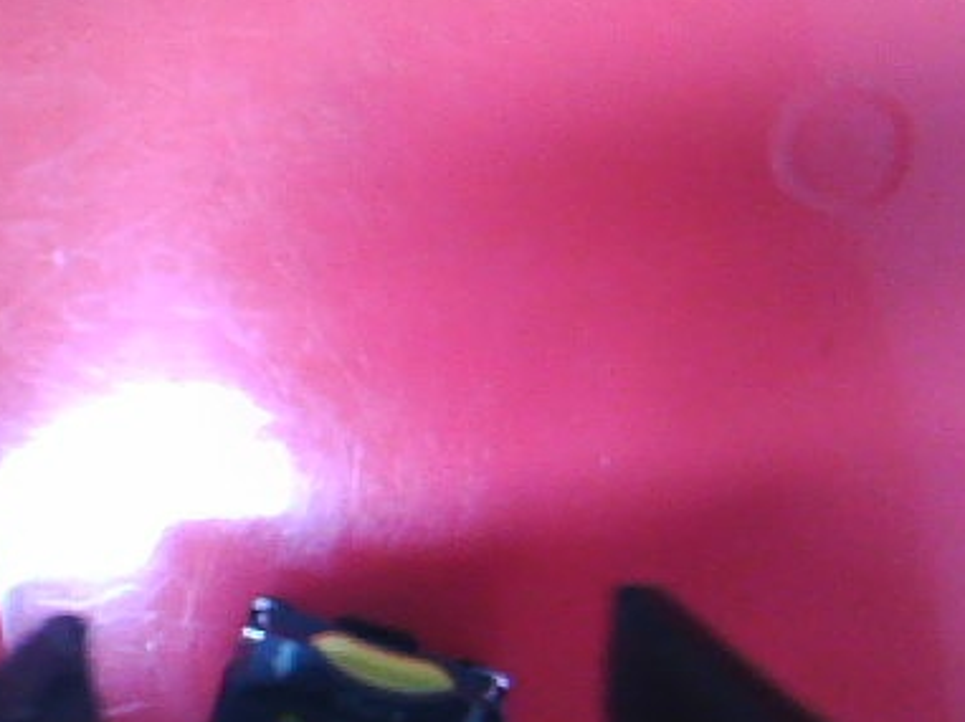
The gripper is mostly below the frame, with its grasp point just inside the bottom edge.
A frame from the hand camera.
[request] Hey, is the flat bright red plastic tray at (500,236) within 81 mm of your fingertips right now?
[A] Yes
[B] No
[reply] A
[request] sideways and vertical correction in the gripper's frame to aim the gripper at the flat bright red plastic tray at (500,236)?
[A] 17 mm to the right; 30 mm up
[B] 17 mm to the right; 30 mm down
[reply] A
